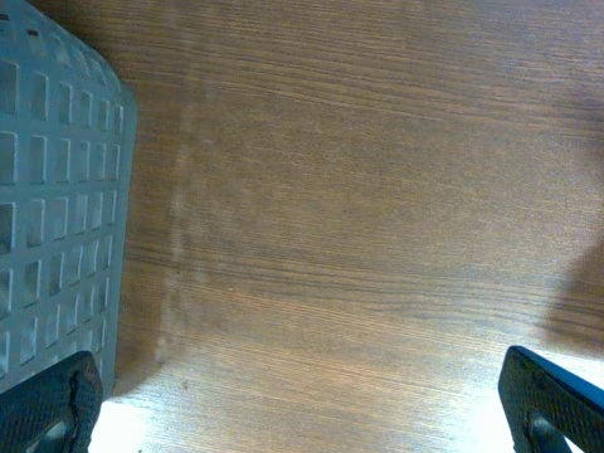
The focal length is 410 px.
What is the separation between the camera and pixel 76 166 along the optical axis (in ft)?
0.891

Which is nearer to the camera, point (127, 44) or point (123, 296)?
point (127, 44)

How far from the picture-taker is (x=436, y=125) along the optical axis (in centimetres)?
33.9

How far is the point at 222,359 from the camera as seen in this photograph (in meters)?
0.388

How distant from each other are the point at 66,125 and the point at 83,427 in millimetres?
221

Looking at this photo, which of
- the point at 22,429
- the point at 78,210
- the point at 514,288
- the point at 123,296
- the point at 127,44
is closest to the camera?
the point at 22,429

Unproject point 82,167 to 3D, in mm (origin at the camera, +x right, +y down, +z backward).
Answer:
(-150, -40, -279)

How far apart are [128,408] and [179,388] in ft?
0.198

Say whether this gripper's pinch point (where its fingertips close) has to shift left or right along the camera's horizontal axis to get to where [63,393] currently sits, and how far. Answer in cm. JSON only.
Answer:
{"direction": "left", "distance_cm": 4.8}

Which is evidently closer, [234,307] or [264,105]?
[264,105]

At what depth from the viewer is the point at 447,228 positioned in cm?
34.6

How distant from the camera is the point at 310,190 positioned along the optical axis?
35.9 cm

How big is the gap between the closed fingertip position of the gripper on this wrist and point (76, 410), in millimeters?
49

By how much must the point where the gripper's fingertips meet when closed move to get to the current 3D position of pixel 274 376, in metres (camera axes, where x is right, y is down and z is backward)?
(-0.025, 0.107, -0.287)

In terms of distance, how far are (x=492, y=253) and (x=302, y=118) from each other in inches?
7.80

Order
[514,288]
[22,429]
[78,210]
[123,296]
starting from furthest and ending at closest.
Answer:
[123,296]
[514,288]
[78,210]
[22,429]

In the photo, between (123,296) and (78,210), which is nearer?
(78,210)

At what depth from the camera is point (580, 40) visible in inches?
12.46

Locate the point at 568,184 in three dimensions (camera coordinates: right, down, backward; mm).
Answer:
(217, -34, -329)

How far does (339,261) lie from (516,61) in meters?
0.218

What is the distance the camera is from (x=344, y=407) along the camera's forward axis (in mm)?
376

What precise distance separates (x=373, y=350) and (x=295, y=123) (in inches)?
8.36

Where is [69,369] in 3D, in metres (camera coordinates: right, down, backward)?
(-0.048, 0.030, -0.084)

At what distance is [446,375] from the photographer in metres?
0.359

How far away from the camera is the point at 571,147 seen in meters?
0.326

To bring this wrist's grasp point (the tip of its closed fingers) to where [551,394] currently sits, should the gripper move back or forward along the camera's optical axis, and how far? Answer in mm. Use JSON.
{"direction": "back", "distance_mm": 19}

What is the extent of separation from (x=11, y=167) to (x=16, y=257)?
5.0 cm
